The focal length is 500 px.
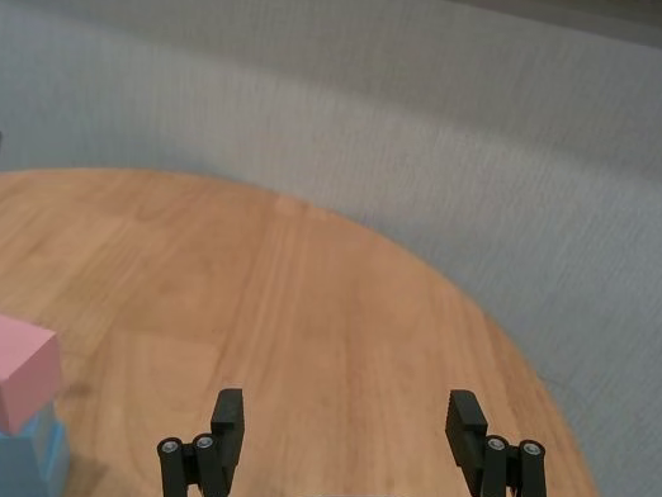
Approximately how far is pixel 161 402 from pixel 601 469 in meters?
0.522

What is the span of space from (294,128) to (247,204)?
0.289ft

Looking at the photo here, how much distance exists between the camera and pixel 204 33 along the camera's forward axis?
18.95 inches

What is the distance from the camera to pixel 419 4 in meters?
0.414

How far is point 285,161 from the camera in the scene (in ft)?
1.694

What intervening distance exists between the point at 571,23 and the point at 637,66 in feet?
0.194

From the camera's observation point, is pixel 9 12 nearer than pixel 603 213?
No

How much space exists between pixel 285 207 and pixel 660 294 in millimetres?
357

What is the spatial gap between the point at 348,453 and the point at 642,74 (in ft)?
1.151

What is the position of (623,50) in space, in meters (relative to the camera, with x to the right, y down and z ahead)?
(0.218, -0.148, 0.384)

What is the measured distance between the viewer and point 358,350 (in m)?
0.350

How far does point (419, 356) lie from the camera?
0.355 metres

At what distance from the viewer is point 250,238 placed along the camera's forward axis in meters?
0.449

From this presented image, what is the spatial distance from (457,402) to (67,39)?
1.841 feet

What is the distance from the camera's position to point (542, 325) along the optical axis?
0.508 m

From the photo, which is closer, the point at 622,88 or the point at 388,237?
the point at 622,88

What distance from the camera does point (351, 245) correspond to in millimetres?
469

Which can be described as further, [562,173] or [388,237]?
[388,237]

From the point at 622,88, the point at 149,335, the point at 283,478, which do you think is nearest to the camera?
the point at 283,478

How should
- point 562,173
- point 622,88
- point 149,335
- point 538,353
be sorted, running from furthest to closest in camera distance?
point 538,353, point 562,173, point 622,88, point 149,335

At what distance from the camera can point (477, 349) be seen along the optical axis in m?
0.373

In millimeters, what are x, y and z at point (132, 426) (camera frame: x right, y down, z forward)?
(-108, 97, 264)

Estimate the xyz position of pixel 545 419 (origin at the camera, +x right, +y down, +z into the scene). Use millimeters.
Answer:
(140, 112, 326)
